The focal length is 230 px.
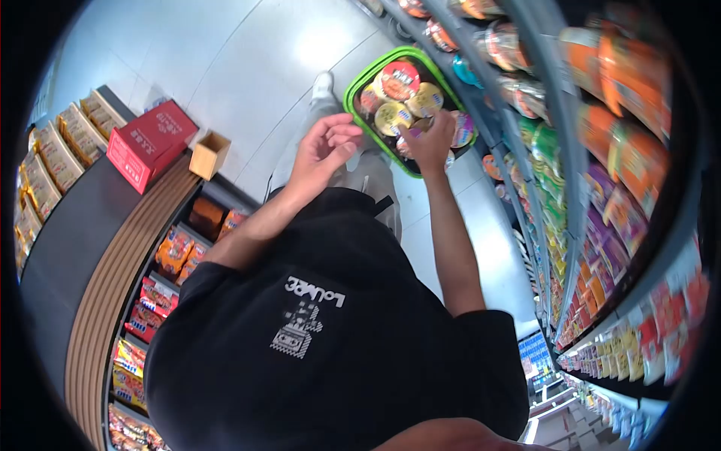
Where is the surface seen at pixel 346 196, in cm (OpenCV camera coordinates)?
(-4.3, -5.6, 50.0)

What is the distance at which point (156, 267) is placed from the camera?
0.873 metres

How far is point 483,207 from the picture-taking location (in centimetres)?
178.9

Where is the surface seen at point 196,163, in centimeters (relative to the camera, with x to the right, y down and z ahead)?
(-103.8, -35.7, 108.6)

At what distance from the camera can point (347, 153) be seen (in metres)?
0.291

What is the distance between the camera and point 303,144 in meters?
0.306

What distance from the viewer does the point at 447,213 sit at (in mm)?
448

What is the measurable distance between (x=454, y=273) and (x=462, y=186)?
1.449 metres

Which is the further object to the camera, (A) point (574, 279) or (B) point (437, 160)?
(A) point (574, 279)

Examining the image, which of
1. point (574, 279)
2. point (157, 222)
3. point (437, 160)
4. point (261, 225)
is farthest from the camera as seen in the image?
point (157, 222)

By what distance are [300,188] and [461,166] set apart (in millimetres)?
1497

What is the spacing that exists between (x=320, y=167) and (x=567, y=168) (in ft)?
1.642

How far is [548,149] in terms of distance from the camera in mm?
434

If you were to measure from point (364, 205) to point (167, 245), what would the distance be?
45.70 inches

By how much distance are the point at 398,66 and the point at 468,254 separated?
26.72 inches

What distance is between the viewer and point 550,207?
1.934 feet

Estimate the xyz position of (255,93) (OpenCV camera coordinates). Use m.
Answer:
(-0.651, -0.758, 1.086)

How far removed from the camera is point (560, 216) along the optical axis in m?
0.544

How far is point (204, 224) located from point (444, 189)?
5.212 feet

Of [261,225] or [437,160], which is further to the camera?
[437,160]

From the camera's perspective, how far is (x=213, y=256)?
32.0 cm

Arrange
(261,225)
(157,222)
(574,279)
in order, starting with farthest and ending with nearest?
(157,222)
(574,279)
(261,225)
